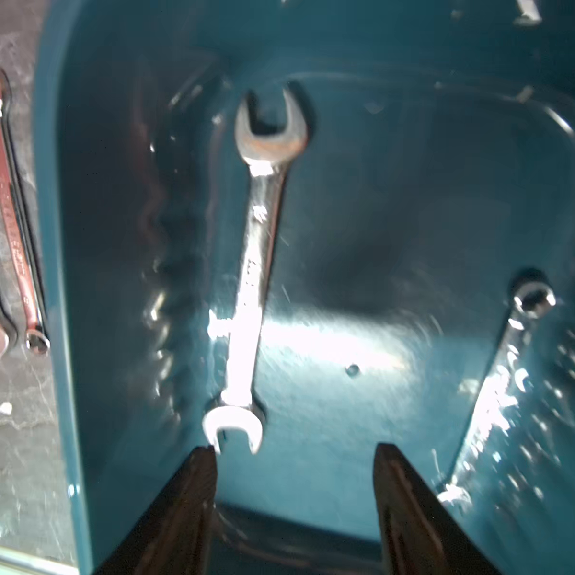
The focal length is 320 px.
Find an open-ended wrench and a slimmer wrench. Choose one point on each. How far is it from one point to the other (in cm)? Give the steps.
Open-ended wrench: at (255, 258), depth ≈ 13.4 cm
Slimmer wrench: at (503, 377), depth ≈ 13.3 cm
Offset across the image ≈ 11.2 cm
Depth offset = 13.4 − 13.3 = 0.1 cm
Total distance = √(offset across the image² + depth offset²) = √(11.2² + 0.1²) = 11.2 cm
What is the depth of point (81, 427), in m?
0.10
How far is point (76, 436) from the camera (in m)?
0.09
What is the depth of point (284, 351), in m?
0.15
